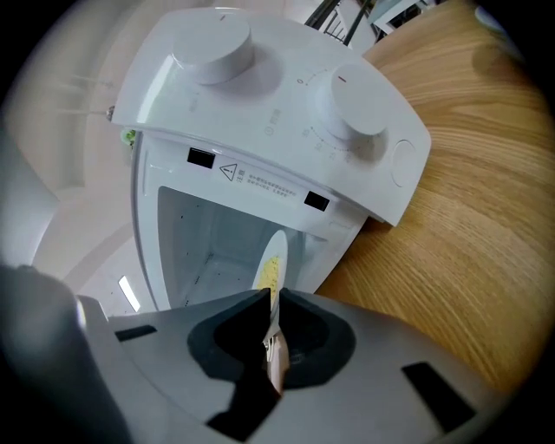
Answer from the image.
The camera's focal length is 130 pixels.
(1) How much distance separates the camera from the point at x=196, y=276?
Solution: 12.4 inches.
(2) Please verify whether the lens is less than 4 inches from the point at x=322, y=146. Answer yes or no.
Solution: Yes.
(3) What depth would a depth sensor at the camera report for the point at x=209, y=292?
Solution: 12.2 inches.
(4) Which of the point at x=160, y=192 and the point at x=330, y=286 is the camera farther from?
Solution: The point at x=330, y=286.
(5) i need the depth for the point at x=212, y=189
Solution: 3.9 inches.
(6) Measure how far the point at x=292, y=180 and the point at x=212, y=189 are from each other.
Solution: 2.5 inches.
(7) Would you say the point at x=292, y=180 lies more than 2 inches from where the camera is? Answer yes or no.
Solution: Yes.
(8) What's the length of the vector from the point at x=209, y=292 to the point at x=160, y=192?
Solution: 12.3 inches.
